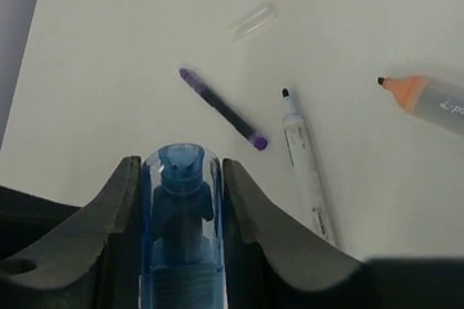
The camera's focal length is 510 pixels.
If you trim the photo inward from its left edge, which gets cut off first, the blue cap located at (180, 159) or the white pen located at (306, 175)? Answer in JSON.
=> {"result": "the blue cap"}
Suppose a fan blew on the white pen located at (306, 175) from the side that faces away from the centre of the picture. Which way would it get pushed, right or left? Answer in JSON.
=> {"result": "left"}
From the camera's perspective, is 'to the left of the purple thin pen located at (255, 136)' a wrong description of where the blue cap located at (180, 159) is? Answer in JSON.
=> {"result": "no"}
